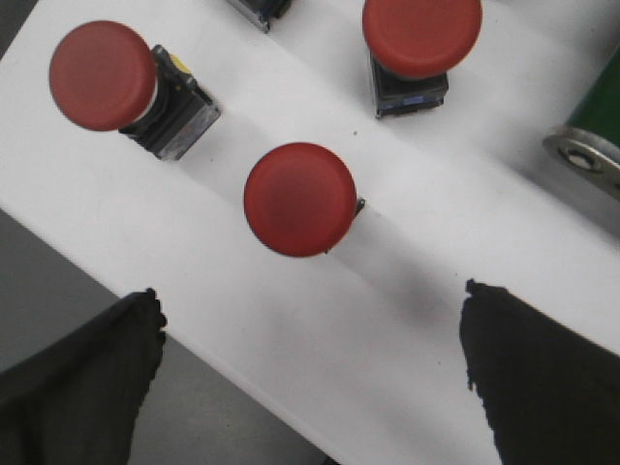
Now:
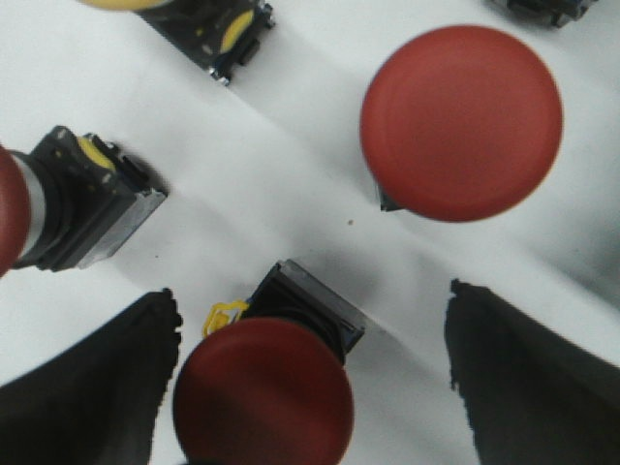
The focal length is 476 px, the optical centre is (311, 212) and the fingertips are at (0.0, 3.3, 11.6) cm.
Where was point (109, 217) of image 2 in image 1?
[189, 111]
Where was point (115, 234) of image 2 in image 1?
[185, 137]
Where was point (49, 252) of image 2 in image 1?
[151, 128]
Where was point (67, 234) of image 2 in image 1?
[163, 116]
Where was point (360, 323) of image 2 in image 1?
[361, 200]
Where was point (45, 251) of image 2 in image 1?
[149, 124]
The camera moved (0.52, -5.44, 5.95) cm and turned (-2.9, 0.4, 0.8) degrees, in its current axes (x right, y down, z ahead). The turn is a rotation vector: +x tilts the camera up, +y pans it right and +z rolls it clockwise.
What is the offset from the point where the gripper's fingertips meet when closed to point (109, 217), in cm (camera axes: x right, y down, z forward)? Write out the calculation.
Match in image 1: (189, 111)
Lens distortion: small
Without the rotation = (189, 111) rotated by (2.9, -0.4, -0.8) degrees = (182, 87)
Parallax in y = 87 − 217 = -130 px
Pixels from centre = 87 − 212 = -125 px
Depth = (focal length × move down − pixels from centre × move ahead) / parallax = (476 × (-5.44) − (-125) × 5.95) / (-130) = (-2589.44 − (-743.75)) / (-130) = -1845.69 / (-130) = 14.2 cm
Right of the camera = (x − centre x) × depth / focal length = (109 − 311) × 14.2 / 476 = -6.0 cm
Down from the camera = (y − centre y) × depth / focal length = (217 − 212) × 14.2 / 476 = 0.1 cm
Offset = (right, down, depth) − fingertips = (-6.0, 0.1, 14.2) − (0.0, 3.3, 11.6) = (-6.0, -3.2, 2.6) cm
If I closed now, would that point be between the fingertips? no
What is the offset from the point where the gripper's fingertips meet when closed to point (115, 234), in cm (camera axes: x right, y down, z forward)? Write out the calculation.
Match in image 1: (185, 137)
Lens distortion: small
Without the rotation = (185, 137) rotated by (2.9, -0.4, -0.8) degrees = (179, 114)
Parallax in y = 114 − 234 = -120 px
Pixels from centre = 114 − 212 = -98 px
Depth = (focal length × move down − pixels from centre × move ahead) / parallax = (476 × (-5.44) − (-98) × 5.95) / (-120) = (-2589.44 − (-583.1)) / (-120) = -2006.34 / (-120) = 16.7 cm
Right of the camera = (x − centre x) × depth / focal length = (115 − 311) × 16.7 / 476 = -6.9 cm
Down from the camera = (y − centre y) × depth / focal length = (234 − 212) × 16.7 / 476 = 0.8 cm
Offset = (right, down, depth) − fingertips = (-6.9, 0.8, 16.7) − (0.0, 3.3, 11.6) = (-6.9, -2.5, 5.1) cm
If I closed now, would that point be between the fingertips? no
